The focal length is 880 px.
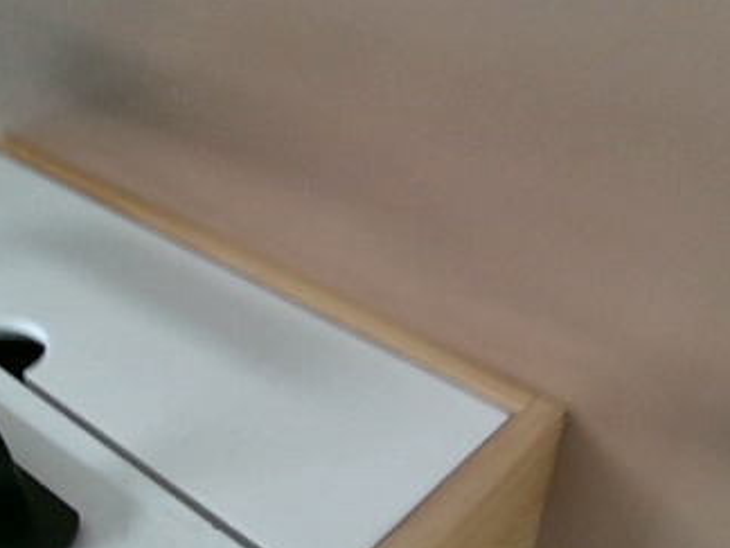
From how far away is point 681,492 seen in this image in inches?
10.90

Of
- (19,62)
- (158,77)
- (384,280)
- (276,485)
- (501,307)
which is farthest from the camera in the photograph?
(19,62)

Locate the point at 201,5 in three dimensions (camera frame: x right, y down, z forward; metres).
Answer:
(-0.061, -0.099, 0.326)

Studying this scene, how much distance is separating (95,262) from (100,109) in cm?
8.1

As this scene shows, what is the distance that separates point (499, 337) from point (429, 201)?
0.05 meters

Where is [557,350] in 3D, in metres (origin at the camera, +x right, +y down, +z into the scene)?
(0.063, 0.025, 0.286)

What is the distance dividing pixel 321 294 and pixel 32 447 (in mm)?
125

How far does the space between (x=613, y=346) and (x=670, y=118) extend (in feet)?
0.24

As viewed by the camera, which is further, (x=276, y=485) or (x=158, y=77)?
(x=158, y=77)

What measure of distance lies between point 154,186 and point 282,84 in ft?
0.34

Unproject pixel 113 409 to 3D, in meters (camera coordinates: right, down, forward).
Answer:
(-0.080, 0.043, 0.275)

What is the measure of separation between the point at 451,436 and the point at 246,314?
0.10 metres

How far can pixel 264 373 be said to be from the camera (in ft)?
0.97

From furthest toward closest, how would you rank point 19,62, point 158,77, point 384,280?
point 19,62
point 158,77
point 384,280

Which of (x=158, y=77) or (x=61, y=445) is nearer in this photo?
(x=61, y=445)

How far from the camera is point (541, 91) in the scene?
25.3 centimetres

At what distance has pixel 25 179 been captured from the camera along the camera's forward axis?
41.4cm

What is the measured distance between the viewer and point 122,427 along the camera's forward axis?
26.7cm

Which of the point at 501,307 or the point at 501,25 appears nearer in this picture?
the point at 501,25

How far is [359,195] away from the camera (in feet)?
1.03

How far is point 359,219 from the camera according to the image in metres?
0.32

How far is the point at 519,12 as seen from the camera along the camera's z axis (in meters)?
0.25

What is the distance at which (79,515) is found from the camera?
0.24 metres
